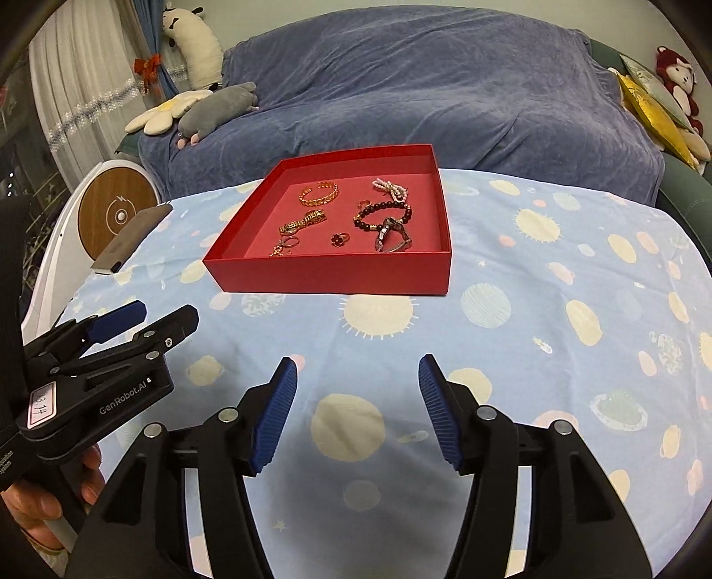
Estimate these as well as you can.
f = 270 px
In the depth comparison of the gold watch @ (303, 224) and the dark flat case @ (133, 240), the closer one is the gold watch.
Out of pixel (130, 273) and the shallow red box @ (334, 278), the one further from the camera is pixel (130, 273).
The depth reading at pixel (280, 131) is 806 millimeters.
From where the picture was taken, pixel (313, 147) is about 799 millimeters away.
